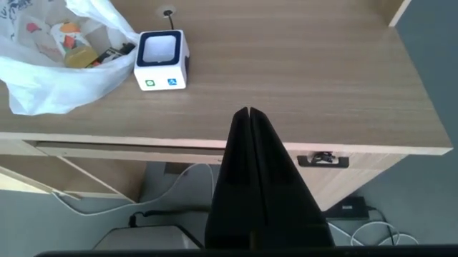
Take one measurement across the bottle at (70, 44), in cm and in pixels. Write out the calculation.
Physical size ≈ 5.4 cm
Endpoints: (60, 50), (84, 38)
Apparent size = √((84 − 60)² + (50 − 38)²) = 27 px
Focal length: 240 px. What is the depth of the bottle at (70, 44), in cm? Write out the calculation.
Depth = focal length × physical size / apparent size = 240 × 5.4 / 27 = 48.0 cm
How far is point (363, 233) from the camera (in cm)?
99.2
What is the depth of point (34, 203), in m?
1.112
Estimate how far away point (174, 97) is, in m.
0.483
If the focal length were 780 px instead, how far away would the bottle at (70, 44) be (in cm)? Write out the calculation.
Depth = focal length × physical size / apparent size = 780 × 5.4 / 27 = 156.0 cm
